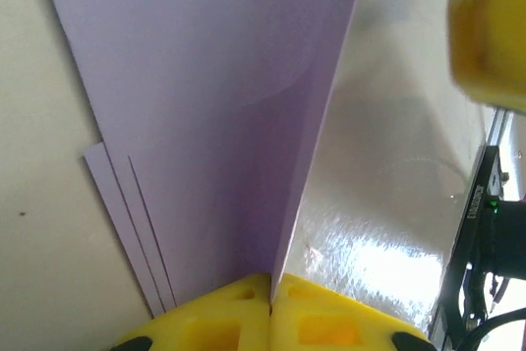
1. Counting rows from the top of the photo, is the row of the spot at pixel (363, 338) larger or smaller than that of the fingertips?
The row number is larger for the spot at pixel (363, 338).
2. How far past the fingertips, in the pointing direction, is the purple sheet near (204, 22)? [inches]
About 1.0 in along the axis.
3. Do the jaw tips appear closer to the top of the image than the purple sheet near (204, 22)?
No.
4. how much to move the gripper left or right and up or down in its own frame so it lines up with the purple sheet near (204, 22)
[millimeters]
The gripper should go 16 mm left and 60 mm up.
